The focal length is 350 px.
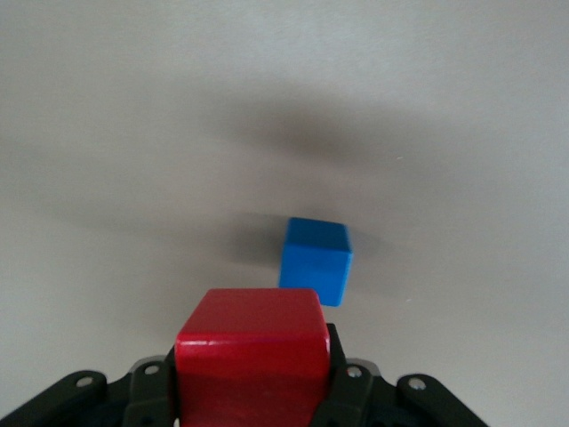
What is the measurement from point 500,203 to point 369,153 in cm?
11.3

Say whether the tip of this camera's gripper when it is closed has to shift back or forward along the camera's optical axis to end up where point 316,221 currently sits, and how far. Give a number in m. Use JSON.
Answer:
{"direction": "forward", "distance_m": 0.124}

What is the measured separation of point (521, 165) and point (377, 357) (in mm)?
217

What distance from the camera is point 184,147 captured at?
0.898 feet

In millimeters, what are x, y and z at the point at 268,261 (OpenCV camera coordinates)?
(-16, 42, 309)

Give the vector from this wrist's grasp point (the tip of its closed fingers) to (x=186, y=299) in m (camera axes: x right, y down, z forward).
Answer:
(-0.086, 0.022, 0.168)

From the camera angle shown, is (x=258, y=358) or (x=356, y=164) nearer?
(x=258, y=358)

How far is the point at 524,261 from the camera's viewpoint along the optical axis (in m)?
0.290

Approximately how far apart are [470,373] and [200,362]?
0.328 m

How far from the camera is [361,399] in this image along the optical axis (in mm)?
99

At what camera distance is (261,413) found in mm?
119

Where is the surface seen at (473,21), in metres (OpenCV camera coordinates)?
(0.124, -0.128, 0.227)

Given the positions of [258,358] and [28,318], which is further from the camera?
[28,318]

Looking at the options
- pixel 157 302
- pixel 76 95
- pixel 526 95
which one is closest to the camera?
pixel 526 95

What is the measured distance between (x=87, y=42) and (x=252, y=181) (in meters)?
0.157

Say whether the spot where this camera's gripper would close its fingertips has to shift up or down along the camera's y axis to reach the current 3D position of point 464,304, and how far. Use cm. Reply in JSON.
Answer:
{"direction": "down", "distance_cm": 2.2}

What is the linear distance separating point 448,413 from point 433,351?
0.272 meters

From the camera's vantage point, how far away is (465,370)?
0.341 meters

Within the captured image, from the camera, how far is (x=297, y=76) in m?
0.248

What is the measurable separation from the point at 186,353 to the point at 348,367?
0.182ft

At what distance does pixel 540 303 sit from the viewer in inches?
12.01

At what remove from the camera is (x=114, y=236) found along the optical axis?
31.0 cm

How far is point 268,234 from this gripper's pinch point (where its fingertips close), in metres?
0.141

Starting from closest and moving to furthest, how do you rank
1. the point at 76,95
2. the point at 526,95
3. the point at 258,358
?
the point at 258,358, the point at 526,95, the point at 76,95

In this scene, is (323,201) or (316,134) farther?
(323,201)

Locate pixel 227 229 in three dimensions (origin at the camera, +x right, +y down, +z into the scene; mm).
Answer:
(-52, 12, 299)

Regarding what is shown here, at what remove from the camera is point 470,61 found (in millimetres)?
236
